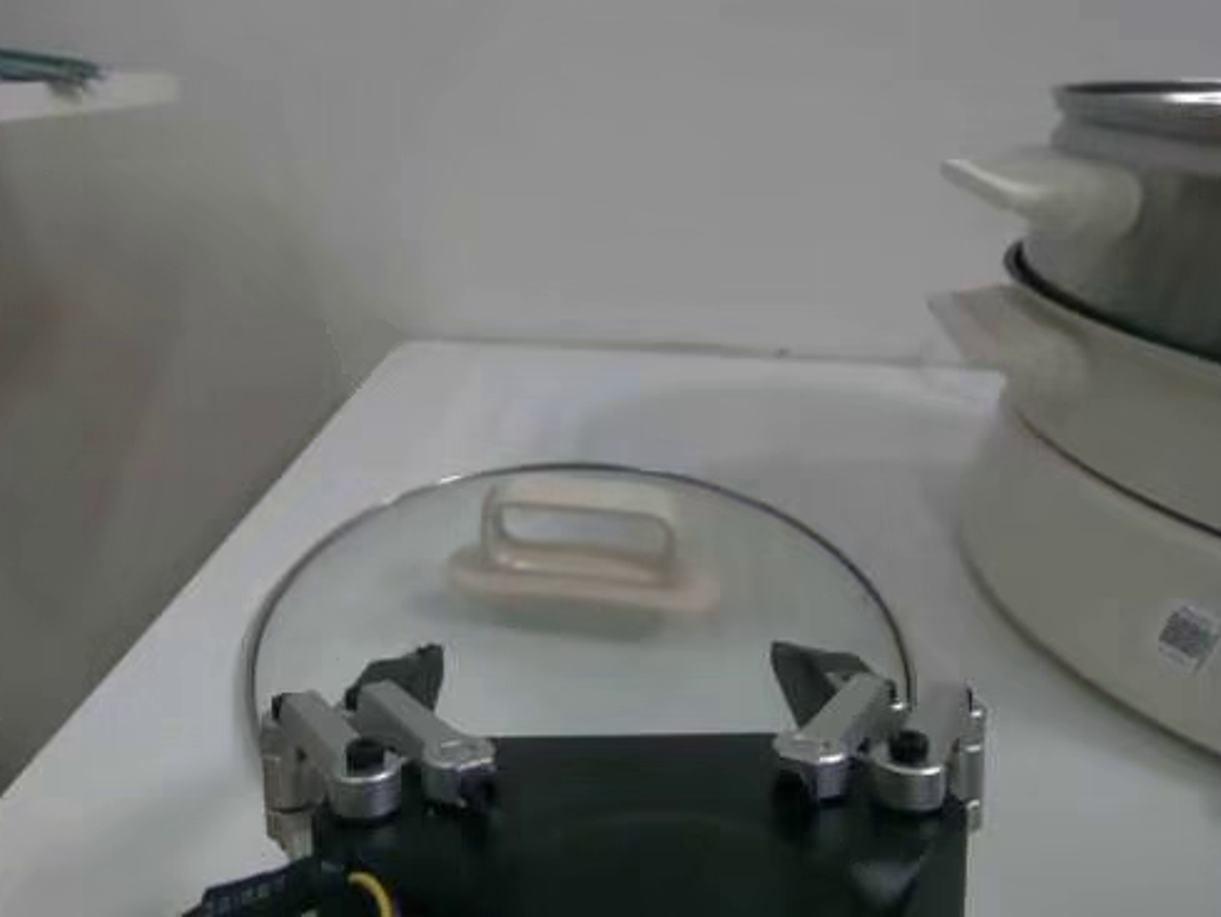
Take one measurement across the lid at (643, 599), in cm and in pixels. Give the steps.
Actual size ~ 28.3 cm
Endpoints: (270, 599), (878, 599)
Size in the image = 878 - 270 = 608 px
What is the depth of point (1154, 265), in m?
0.27
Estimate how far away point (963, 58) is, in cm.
56.4
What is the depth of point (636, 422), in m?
0.56
